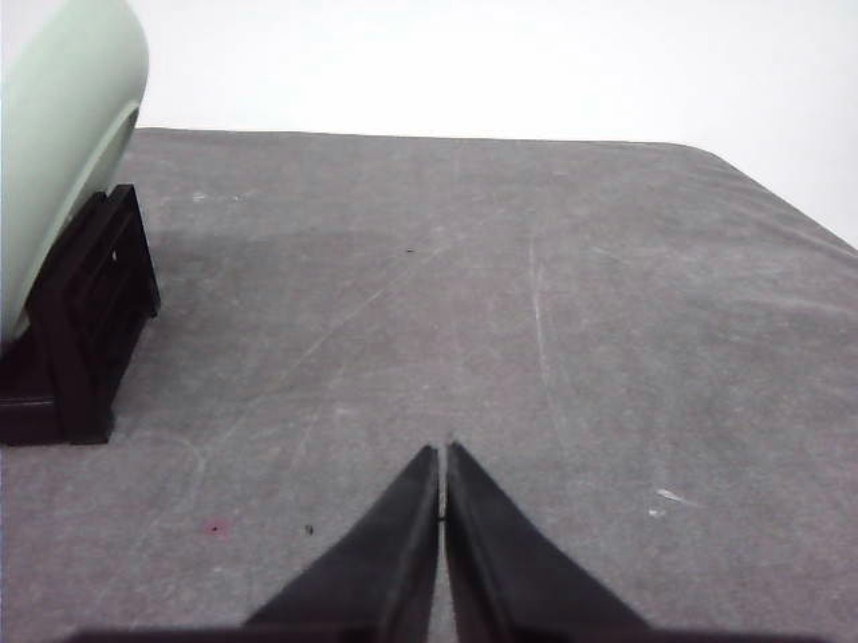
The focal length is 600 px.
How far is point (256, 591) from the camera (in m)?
0.222
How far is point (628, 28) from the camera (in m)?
0.646
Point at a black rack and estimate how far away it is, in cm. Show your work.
Pixel: (94, 298)
Edges: (37, 442), (134, 191)
Size in pixels = √((134 - 37)² + (442 - 191)²) = 269 px
Actual size ≈ 13.4 cm
Depth = focal length · actual size / size in pixels = 600 · 13.4 / 269 = 29.9 cm
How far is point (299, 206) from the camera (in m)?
0.513
